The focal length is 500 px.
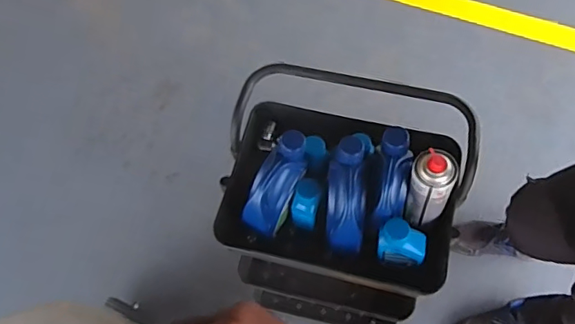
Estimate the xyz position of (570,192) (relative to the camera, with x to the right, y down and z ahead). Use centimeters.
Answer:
(43.2, 4.6, 76.0)

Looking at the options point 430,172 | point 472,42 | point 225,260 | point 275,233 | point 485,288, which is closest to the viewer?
point 430,172

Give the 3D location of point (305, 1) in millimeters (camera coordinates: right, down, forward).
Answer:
(73, -638, 1986)

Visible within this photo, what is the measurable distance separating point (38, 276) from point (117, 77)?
76.2cm

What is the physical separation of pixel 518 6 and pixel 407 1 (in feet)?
1.382

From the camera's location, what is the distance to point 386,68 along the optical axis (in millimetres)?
1836

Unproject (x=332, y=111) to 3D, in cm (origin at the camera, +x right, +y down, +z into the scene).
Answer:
(16.5, -18.7, 184.0)

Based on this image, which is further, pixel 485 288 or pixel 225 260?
pixel 225 260

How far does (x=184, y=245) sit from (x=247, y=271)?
613mm

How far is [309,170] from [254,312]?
0.487 metres

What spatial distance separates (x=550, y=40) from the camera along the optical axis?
1794mm

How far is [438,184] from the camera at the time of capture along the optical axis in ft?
2.352

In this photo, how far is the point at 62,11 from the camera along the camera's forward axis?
2.010 m

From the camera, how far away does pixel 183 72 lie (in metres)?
1.874

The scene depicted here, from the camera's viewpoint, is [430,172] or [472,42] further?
[472,42]

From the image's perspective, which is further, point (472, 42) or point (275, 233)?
point (472, 42)

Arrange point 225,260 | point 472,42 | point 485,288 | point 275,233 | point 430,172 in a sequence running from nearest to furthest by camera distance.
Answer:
point 430,172
point 275,233
point 485,288
point 225,260
point 472,42

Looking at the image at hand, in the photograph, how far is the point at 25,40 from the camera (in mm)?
1899

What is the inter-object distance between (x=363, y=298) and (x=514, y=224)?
0.394m

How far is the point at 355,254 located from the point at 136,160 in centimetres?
106.1

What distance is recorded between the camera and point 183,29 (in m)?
1.980

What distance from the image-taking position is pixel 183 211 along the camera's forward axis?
169.7cm

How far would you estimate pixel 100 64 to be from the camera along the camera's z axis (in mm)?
1877
